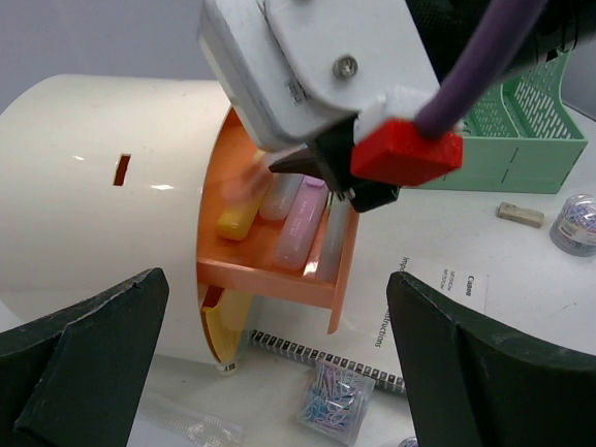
Depth-wise, of the point at (592, 258) and the point at (442, 131), the nearer is the point at (442, 131).
Depth-wise, of the point at (337, 432) and the point at (152, 280), the nearer is the point at (152, 280).
Depth-wise, of the point at (61, 428) and the point at (164, 59), the nearer is the point at (61, 428).
In this image, the depth of the point at (459, 439) is roughly nine centimetres.
The point at (592, 258) lies at a distance from the point at (459, 439) of about fifty-two centimetres.
